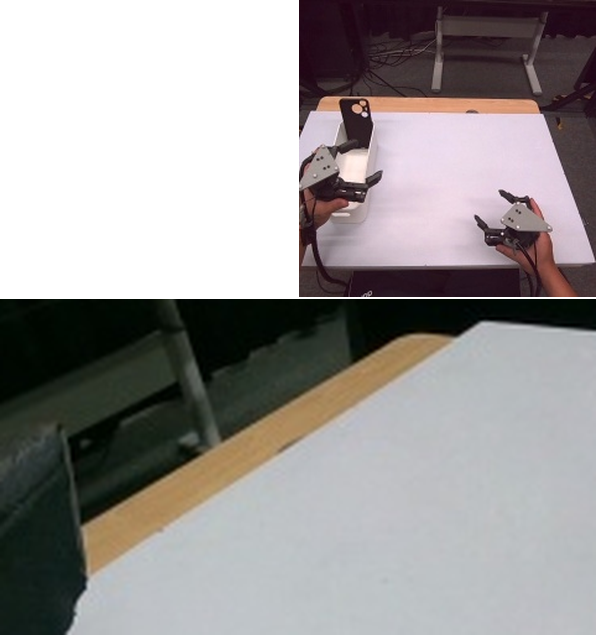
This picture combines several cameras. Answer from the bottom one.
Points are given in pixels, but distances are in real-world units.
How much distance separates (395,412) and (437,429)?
0.048 m

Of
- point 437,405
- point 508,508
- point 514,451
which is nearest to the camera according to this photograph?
point 508,508

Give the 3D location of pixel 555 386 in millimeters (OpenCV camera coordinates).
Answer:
(203, -63, 535)

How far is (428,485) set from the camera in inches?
17.90

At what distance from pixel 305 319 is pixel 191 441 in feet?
2.932

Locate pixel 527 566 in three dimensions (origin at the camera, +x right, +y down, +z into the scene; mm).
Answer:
(123, 53, 363)

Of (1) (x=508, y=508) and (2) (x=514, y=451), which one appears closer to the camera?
(1) (x=508, y=508)

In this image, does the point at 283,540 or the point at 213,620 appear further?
the point at 283,540

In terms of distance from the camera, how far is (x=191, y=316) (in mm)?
2422

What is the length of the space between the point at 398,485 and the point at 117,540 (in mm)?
208

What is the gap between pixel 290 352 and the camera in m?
2.625

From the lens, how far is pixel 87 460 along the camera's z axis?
2219 mm

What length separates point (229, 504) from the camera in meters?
0.490

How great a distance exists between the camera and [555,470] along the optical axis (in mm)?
437

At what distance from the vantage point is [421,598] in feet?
1.185

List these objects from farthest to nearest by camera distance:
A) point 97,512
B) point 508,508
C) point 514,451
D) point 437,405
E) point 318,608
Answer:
1. point 97,512
2. point 437,405
3. point 514,451
4. point 508,508
5. point 318,608

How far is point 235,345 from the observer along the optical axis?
2.562 meters

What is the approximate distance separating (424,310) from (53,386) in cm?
93.9

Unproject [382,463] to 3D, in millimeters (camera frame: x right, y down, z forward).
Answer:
(61, -2, 492)

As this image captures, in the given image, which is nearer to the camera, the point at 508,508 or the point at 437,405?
the point at 508,508

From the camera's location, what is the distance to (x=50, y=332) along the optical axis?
2025 mm

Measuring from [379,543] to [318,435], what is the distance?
0.161m

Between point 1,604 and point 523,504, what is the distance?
0.374 m
